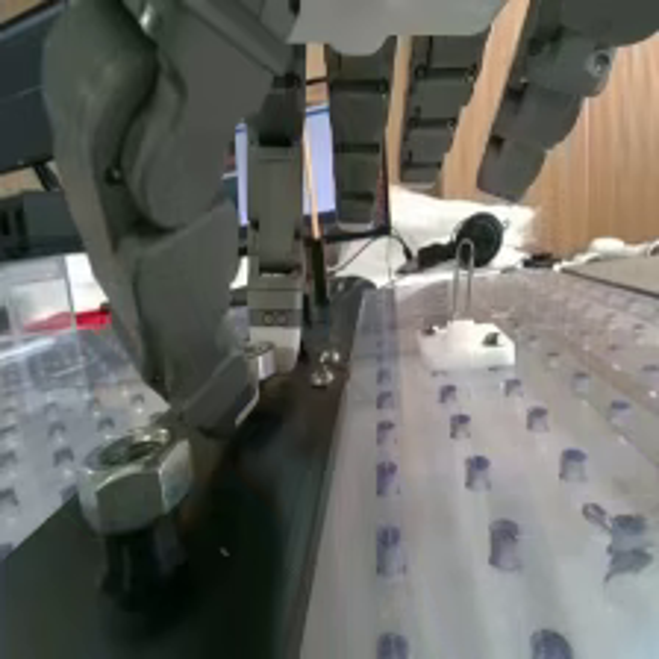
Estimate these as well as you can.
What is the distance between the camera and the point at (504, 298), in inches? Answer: 11.4
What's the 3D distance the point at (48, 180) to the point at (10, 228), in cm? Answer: 21.4
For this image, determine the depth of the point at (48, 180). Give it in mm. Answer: 1250
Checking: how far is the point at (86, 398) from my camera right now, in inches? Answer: 8.3
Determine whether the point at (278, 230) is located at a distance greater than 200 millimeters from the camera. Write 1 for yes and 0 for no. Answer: 0
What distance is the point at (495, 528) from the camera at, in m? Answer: 0.088
